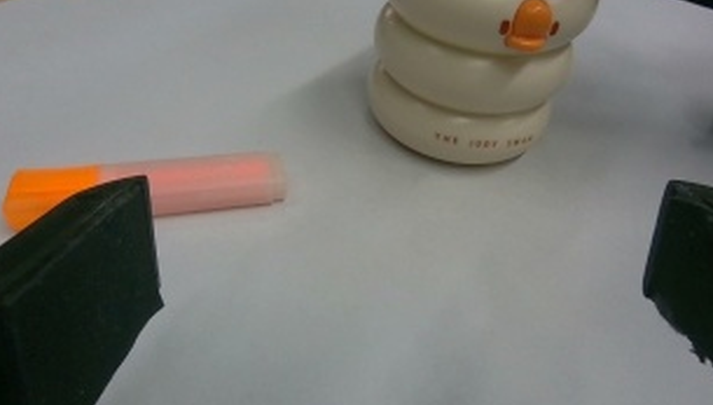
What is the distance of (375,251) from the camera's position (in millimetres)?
224

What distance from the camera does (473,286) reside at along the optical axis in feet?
0.707

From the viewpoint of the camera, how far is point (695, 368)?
199 millimetres

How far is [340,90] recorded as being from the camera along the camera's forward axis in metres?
0.312

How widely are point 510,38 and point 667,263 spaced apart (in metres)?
0.150

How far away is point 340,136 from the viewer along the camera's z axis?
0.914 ft

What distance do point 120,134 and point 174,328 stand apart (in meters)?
0.123

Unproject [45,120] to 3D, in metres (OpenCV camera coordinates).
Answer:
(-0.163, -0.043, 0.262)

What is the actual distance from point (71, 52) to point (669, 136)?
378mm

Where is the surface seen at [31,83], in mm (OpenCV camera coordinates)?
(-186, -68, 285)

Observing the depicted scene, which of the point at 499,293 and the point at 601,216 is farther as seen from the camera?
the point at 601,216

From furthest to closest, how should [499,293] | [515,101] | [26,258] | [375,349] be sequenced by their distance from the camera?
[515,101] → [499,293] → [375,349] → [26,258]

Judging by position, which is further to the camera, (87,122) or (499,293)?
(87,122)

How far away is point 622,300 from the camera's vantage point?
21.9 cm

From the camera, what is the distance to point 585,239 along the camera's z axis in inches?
9.54

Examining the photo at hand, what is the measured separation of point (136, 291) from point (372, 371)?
0.395ft

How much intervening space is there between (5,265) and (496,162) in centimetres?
23.6

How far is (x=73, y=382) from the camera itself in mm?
68

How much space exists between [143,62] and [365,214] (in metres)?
0.181

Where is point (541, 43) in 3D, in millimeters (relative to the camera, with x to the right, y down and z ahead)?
(77, -67, 210)

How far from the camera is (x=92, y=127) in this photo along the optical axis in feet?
0.859

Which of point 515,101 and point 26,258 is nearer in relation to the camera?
point 26,258

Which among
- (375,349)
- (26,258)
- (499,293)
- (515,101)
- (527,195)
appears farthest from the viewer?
(527,195)
